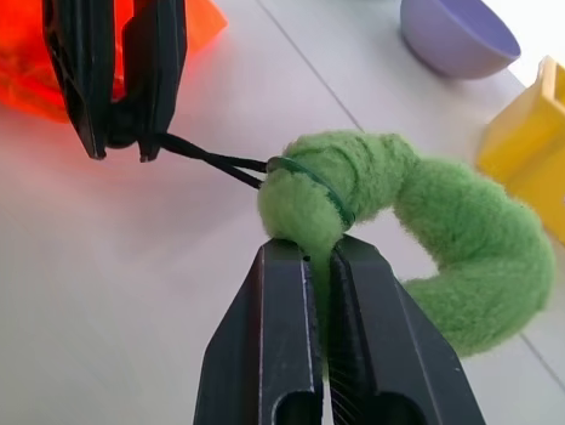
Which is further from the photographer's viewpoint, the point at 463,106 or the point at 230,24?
the point at 463,106

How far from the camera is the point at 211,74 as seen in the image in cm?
30.0

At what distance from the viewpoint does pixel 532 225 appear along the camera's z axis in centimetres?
10.3

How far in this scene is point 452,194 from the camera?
0.107 metres

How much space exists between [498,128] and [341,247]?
0.414 metres

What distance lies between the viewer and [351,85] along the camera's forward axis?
1.300ft

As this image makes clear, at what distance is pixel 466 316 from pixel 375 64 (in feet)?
1.288

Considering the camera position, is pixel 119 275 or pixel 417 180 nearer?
pixel 417 180

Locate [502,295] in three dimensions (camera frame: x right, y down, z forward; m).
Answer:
(0.045, 0.017, 0.098)

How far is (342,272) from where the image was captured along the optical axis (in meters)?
0.078

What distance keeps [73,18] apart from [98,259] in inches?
3.58

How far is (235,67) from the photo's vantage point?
32.2cm

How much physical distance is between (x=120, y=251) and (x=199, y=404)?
0.464ft

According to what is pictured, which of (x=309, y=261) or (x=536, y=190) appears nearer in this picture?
(x=309, y=261)

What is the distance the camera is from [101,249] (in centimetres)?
18.6

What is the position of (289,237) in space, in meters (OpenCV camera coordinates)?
(0.001, 0.005, 0.088)

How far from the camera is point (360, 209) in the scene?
0.101 m
